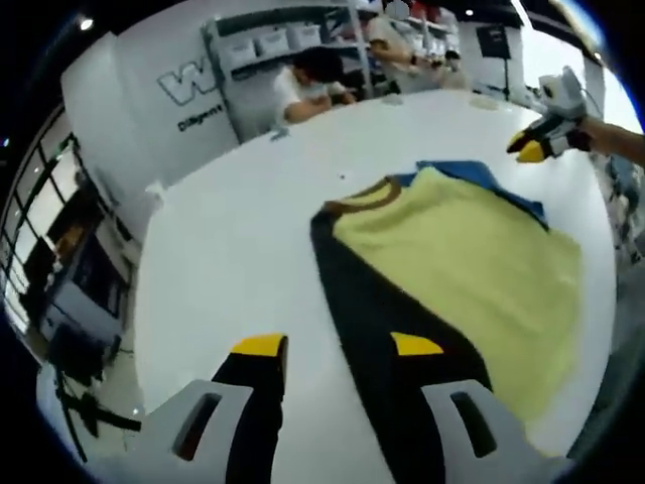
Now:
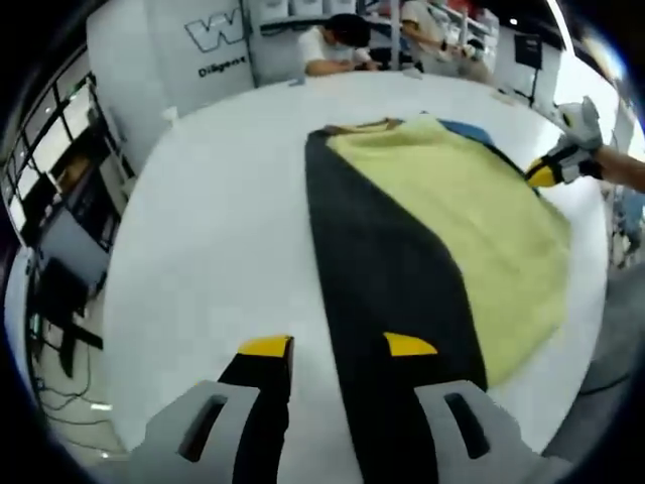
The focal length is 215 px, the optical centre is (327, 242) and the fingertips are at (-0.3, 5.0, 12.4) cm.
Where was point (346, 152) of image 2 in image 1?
[355, 243]
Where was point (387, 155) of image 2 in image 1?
[397, 235]
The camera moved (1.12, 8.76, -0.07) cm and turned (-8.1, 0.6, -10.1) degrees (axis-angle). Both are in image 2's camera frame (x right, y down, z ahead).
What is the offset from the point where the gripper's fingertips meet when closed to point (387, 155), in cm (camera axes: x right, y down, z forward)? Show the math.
Match in image 1: (397, 235)
Lens distortion: too large to triangulate
Depth ≈ 26.7 cm
Right of the camera ≈ 8.2 cm
Down from the camera ≈ -11.7 cm
From the fingertips = (right, down, depth) - fingertips = (8.2, -11.7, 26.7) - (-0.3, 5.0, 12.4) = (8.5, -16.7, 14.3) cm
Between the fingers? no
